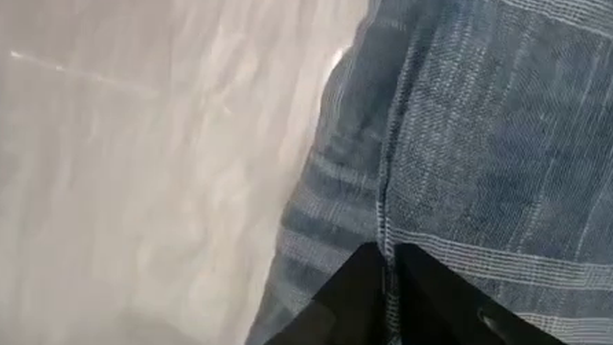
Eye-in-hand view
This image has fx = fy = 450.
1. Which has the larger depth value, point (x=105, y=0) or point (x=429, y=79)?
point (x=105, y=0)
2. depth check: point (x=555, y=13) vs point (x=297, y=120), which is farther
point (x=297, y=120)
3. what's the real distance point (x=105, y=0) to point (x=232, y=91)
roughly 2.6 inches
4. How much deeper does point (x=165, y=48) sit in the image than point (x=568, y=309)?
roughly 2.2 inches
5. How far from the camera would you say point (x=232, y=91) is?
roughly 7.0 inches
